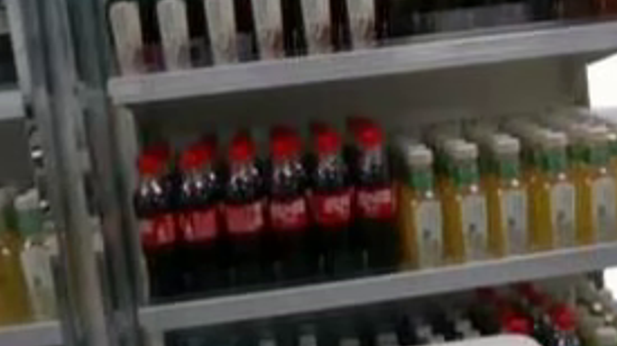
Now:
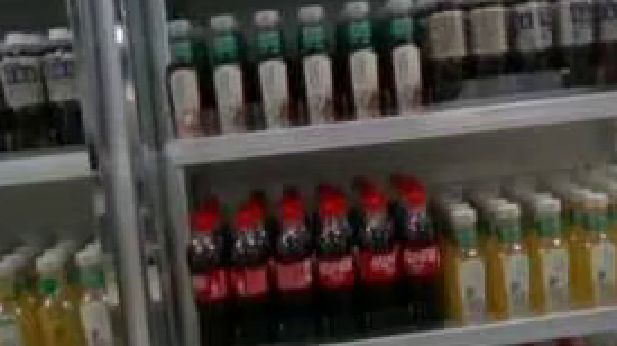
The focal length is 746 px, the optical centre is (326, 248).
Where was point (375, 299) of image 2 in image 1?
[329, 243]
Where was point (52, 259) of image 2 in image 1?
out of view
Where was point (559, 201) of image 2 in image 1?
[519, 140]
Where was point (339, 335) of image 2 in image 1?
[293, 281]
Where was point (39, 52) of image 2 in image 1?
out of view
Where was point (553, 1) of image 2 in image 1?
out of view
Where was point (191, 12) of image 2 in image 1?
out of view
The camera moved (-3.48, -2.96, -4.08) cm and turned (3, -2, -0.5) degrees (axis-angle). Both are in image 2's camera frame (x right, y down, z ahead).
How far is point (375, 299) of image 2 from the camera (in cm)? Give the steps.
Match in image 1: (329, 243)
Lens distortion: small
Without the rotation = (329, 243) rotated by (-3, 2, 0.5) degrees = (355, 282)
Disparity in x = 355 - 375 = -20 px
Pixels from centre = 355 - 326 = 29 px
Depth = (focal length · move right - pixels from centre · move ahead) / disparity = (746 · (-3.48) - 29 · (-4.08)) / (-20) = (-2596.08 - (-118.32)) / (-20) = -2477.76 / (-20) = 123.9 cm
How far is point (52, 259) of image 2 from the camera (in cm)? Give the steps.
Match in image 1: out of view, so can't triangulate
Depth ≈ 121.8 cm
